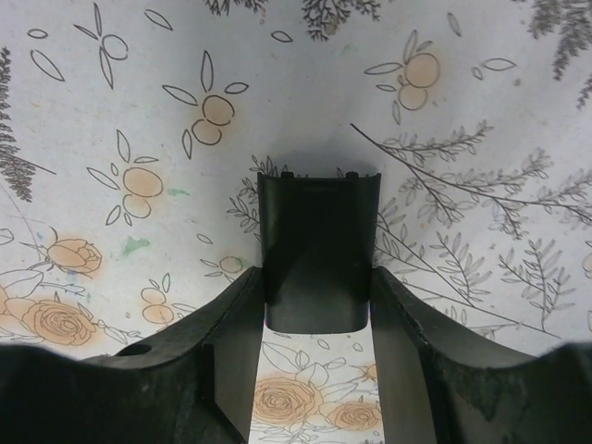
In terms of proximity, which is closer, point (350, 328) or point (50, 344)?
point (350, 328)

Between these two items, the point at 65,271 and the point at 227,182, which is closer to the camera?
the point at 227,182

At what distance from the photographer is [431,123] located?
0.121 metres

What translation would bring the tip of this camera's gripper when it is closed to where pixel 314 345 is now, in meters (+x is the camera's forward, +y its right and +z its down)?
(0.027, 0.001, 0.035)

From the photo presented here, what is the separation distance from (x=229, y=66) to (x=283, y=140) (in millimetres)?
26

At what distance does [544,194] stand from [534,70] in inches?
1.73

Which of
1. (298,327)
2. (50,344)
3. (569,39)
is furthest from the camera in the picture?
(50,344)

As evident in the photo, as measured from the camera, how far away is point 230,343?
92 mm

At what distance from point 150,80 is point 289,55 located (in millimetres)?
41

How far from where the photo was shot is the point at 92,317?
170mm

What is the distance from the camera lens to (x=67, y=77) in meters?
0.118

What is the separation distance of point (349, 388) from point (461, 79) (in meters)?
0.147

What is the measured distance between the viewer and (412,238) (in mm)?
144

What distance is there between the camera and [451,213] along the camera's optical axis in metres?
0.138

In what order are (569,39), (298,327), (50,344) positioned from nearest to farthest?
(569,39)
(298,327)
(50,344)

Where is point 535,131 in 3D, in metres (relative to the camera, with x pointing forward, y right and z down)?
(0.122, 0.075, -0.029)

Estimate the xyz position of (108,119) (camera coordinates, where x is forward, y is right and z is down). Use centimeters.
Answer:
(12.4, -5.6, -3.1)

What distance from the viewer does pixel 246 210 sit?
14.0 centimetres

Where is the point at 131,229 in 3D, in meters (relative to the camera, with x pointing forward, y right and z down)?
(0.146, -0.058, 0.003)

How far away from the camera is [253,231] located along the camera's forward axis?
0.145 meters

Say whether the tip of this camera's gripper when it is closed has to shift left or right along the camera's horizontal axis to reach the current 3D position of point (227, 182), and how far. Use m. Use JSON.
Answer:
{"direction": "left", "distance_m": 0.031}

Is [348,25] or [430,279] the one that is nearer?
[348,25]

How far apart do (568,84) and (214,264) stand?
0.430 ft

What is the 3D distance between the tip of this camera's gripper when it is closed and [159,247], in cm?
5.9

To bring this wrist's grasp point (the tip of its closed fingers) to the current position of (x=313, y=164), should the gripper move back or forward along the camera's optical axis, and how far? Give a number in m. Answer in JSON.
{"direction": "back", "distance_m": 0.019}

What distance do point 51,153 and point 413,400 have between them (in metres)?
0.127

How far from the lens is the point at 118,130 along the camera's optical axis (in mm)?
126
